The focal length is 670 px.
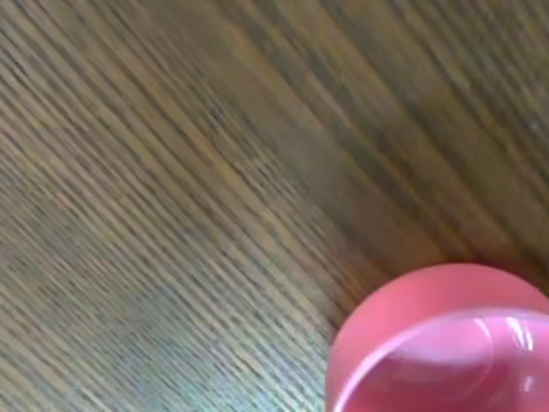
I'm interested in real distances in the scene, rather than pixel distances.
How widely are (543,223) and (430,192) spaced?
2.2 cm

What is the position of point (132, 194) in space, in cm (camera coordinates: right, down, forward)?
(-2.3, -0.2, 11.4)

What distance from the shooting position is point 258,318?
0.121 m

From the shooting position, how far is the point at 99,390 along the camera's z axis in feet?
0.414

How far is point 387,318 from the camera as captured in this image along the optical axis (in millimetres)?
100

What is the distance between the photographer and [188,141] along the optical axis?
0.111 m

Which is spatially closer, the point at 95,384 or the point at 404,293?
the point at 404,293

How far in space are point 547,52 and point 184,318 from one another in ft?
0.253

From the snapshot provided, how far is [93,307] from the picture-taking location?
0.121 meters

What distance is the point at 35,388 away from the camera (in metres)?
0.126

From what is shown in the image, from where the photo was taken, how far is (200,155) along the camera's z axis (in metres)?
0.112

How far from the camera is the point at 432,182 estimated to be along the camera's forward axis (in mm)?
113

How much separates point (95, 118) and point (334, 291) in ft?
0.162

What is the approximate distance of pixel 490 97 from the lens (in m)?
0.108

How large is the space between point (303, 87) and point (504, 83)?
3.3 centimetres

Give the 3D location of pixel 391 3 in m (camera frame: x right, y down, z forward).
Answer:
(0.018, -0.031, 0.104)

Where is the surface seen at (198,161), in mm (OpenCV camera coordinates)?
(-12, -7, 112)

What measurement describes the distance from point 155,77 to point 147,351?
49 mm

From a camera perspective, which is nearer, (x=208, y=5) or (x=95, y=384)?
(x=208, y=5)
